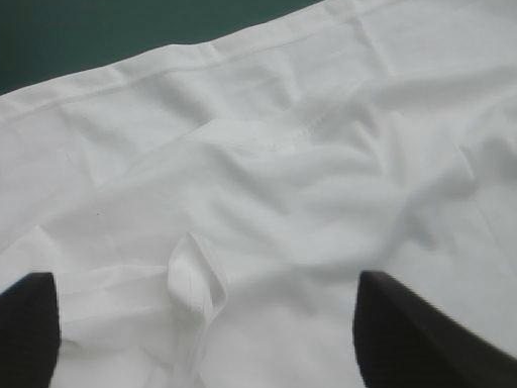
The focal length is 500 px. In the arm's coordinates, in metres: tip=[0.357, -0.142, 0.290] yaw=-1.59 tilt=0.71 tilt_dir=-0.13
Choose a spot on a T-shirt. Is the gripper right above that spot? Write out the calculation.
T-shirt: at (291, 160)
Going straight down, the gripper lands at: (179, 335)
Offset right in the image ≈ 0.083 m
Offset up in the image ≈ 0.121 m
Image right, in the arm's axes = (cos(yaw), sin(yaw)) = (cos(-1.59), sin(-1.59)) = (-0.019, -1.000)
Image up, in the arm's axes = (-sin(yaw), cos(yaw)) = (1.000, -0.019)
Move = offset right × image right + offset up × image up = 0.083 × (-0.019, -1.000) + 0.121 × (1.000, -0.019) = (0.119, -0.085) m
Goal = tip + move = (0.357, -0.142) + (0.119, -0.085) = (0.476, -0.227) m
Length of the move = √(0.119² + (-0.085)²) = 0.146 m
Lined up (within 0.02 m)? 0.146 ≥ 0.02, so no
